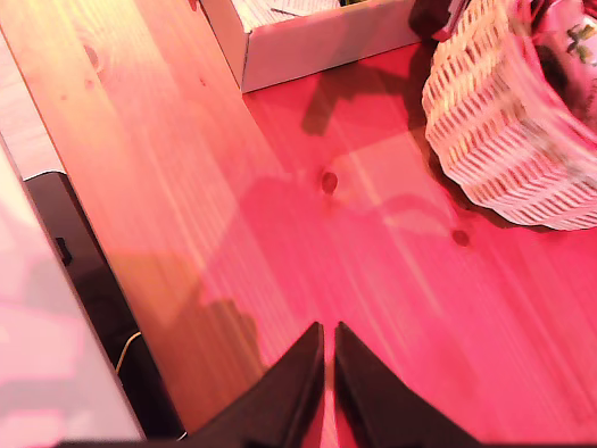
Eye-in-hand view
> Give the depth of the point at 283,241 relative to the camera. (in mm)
approx. 341 mm
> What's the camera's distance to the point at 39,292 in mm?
approx. 303 mm
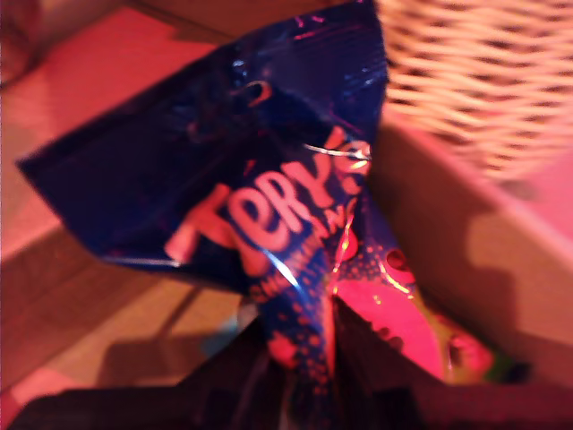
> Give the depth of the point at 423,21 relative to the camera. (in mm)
approx. 124 mm
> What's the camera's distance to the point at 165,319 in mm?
approx. 152 mm
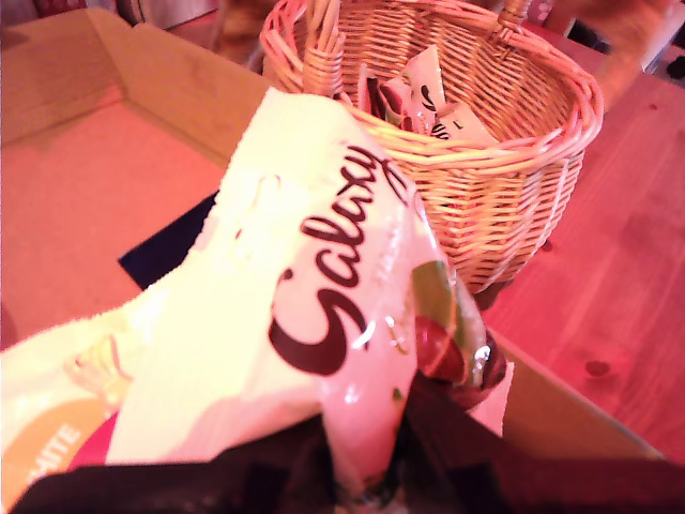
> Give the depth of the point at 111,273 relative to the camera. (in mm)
approx. 301 mm
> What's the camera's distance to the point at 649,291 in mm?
approx. 349 mm
